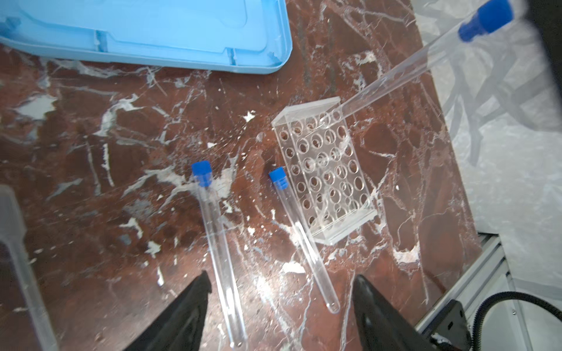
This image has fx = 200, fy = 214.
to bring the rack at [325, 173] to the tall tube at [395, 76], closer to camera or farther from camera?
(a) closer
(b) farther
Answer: a
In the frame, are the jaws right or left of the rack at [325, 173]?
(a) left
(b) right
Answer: a
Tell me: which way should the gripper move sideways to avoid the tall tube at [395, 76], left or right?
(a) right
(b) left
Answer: b
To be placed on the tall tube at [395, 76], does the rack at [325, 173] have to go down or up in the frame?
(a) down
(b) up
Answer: b
